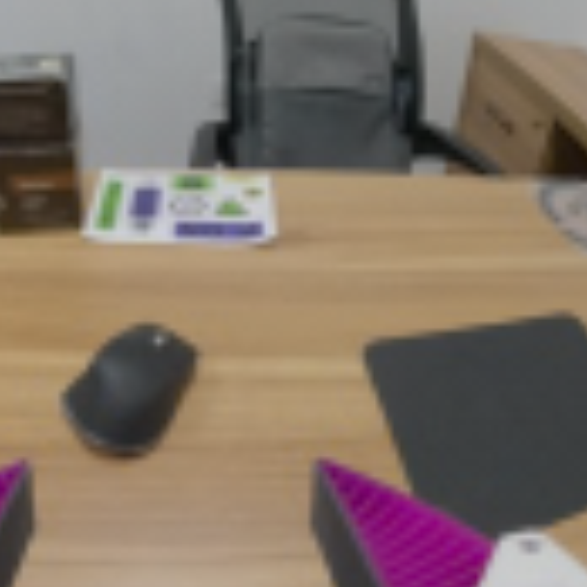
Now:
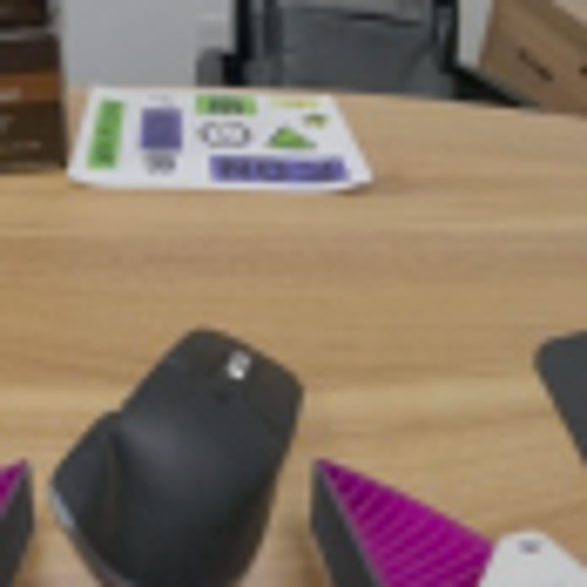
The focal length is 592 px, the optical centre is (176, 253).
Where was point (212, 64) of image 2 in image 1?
[209, 134]
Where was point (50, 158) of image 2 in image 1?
[70, 223]
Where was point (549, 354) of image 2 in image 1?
[376, 350]
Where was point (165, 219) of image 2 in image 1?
[140, 262]
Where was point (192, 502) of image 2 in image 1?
[125, 397]
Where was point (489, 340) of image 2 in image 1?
[333, 338]
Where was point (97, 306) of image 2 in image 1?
[94, 312]
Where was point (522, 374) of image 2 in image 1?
[351, 359]
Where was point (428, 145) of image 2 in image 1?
[333, 209]
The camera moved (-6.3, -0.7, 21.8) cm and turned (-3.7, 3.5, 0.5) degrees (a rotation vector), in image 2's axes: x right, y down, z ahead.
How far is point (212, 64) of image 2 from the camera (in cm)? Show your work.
Match in image 1: (209, 134)
Lens distortion: too large to triangulate
Depth ≈ 85.1 cm
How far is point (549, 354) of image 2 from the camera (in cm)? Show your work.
Match in image 1: (376, 350)
Lens distortion: too large to triangulate
Depth ≈ 27.1 cm
